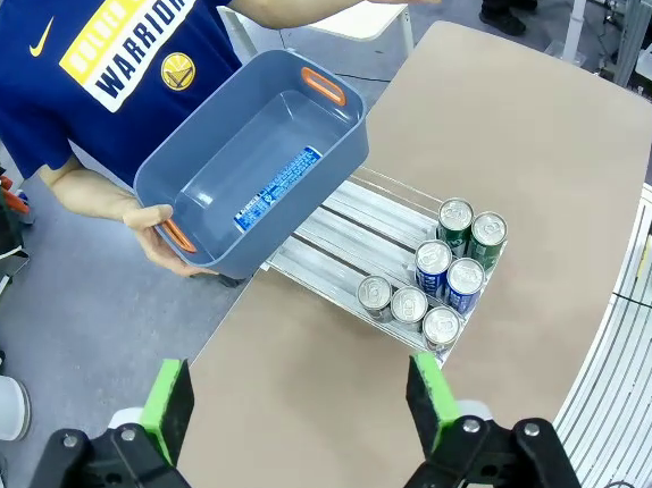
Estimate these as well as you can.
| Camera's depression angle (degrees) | 65 |
